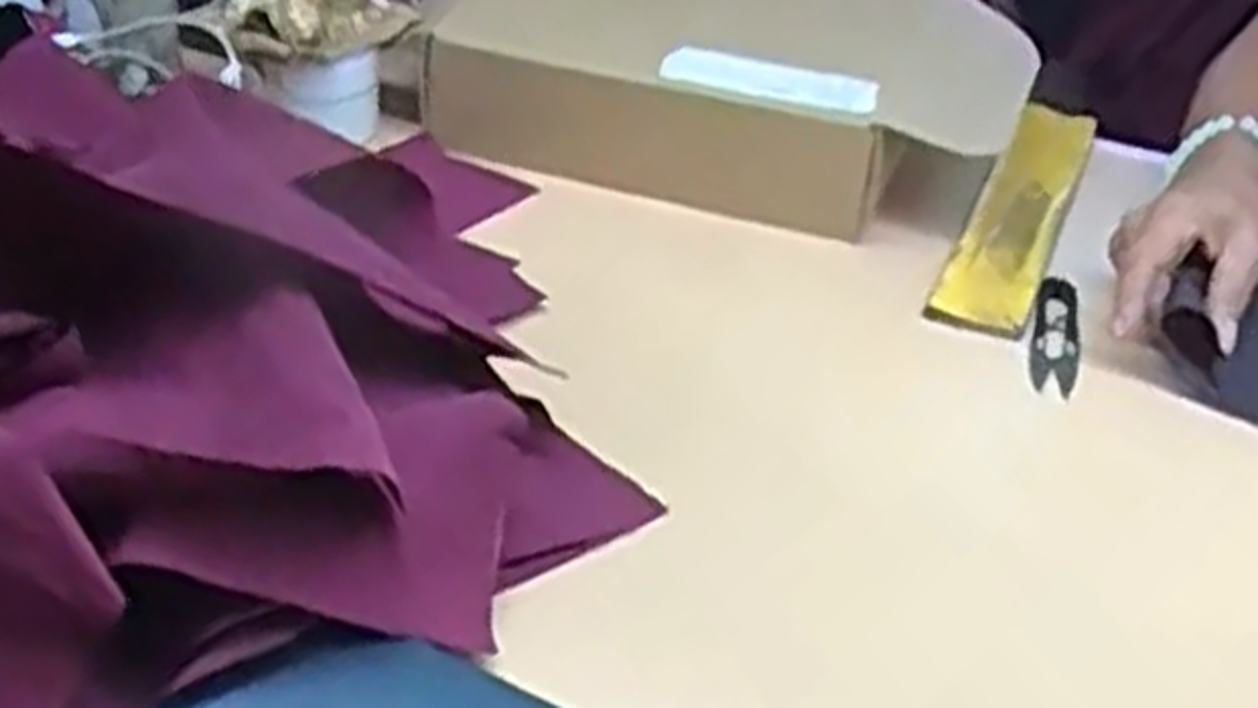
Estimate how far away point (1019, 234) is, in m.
0.82
